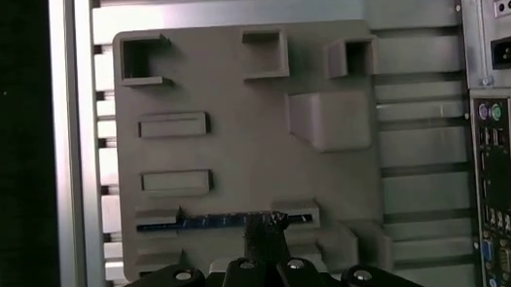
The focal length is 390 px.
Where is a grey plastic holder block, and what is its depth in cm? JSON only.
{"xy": [184, 125], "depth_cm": 31.0}
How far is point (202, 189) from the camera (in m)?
0.31
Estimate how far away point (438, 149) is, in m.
0.33
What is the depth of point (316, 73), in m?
0.32
